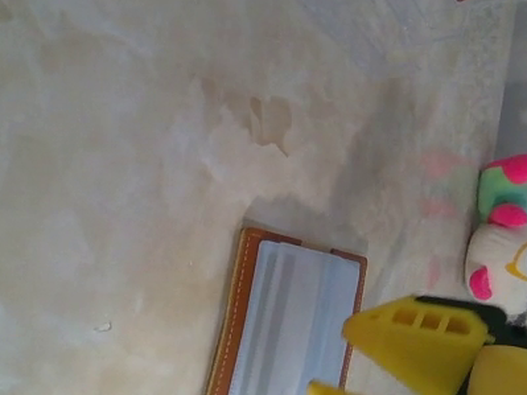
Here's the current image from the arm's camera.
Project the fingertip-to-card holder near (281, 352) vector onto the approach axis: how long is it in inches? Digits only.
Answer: 5.1
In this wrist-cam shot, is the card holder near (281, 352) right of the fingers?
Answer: Yep.
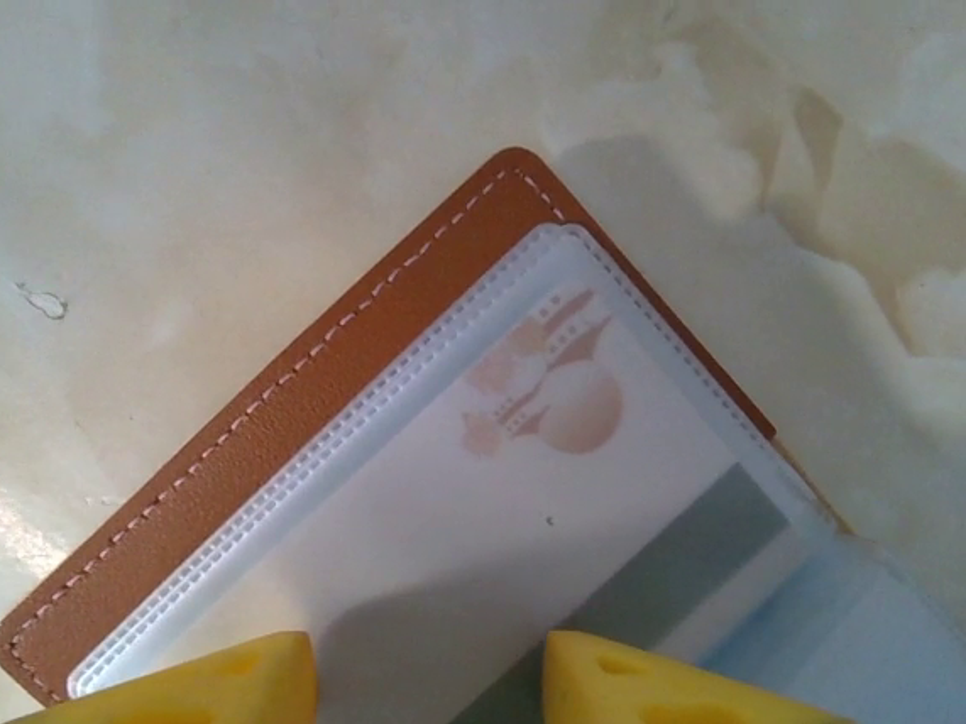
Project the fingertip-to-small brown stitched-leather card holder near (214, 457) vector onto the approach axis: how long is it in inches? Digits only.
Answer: 0.6
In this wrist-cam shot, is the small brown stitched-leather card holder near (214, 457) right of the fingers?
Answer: Nope.
